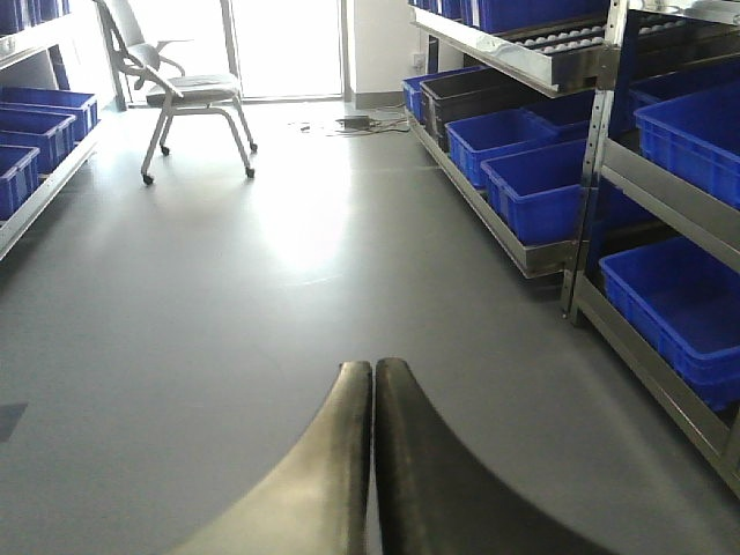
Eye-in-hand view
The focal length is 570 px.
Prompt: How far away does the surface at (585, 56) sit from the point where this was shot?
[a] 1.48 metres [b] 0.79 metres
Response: [a] 1.48 metres

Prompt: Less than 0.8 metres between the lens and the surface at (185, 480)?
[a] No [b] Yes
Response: [a] No

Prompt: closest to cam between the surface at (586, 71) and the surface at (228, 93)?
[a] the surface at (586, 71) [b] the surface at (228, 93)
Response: [a] the surface at (586, 71)

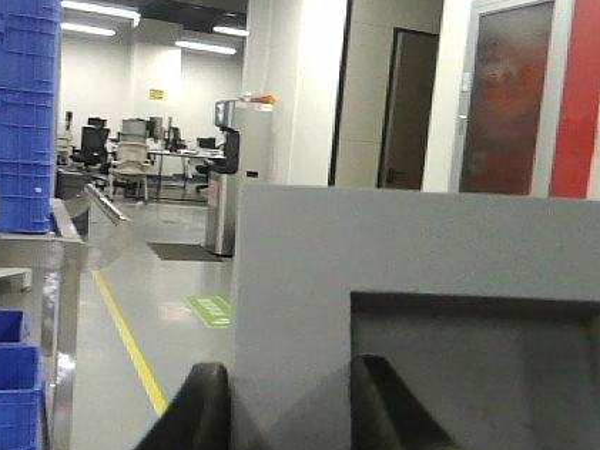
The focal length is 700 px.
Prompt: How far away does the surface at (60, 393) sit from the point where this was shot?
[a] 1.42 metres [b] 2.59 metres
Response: [a] 1.42 metres

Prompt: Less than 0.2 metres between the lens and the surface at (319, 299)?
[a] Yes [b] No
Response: [a] Yes

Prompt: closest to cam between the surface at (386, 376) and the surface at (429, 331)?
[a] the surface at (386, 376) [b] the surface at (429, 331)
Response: [a] the surface at (386, 376)

